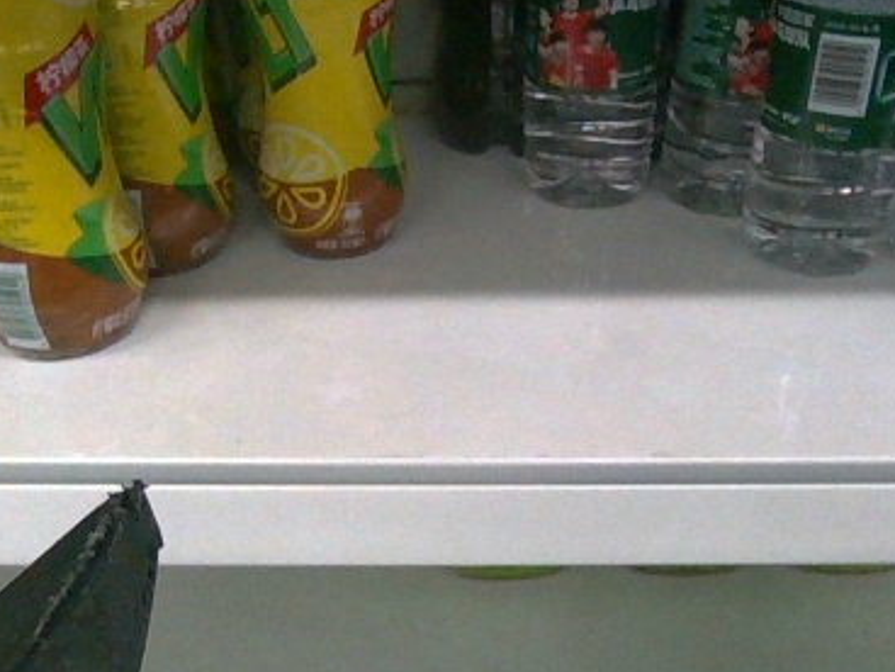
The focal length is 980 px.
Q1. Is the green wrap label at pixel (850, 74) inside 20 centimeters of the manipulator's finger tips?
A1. no

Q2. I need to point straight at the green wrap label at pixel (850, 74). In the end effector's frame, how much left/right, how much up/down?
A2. 14.3 centimeters right and 4.4 centimeters down

